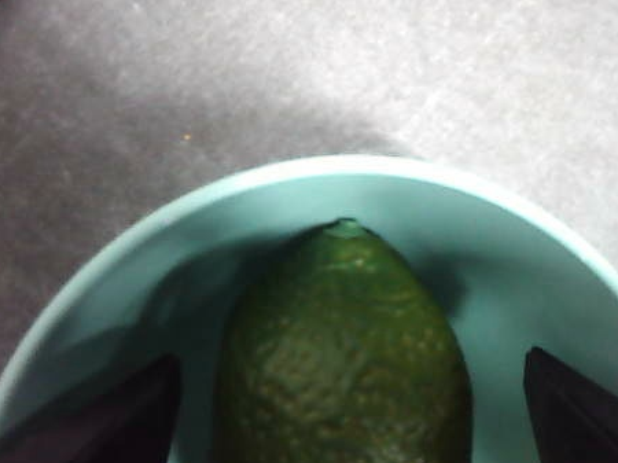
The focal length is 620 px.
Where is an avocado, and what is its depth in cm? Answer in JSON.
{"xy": [342, 400], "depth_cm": 10.0}
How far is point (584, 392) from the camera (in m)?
0.101
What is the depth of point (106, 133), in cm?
15.2
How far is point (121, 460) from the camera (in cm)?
9.7
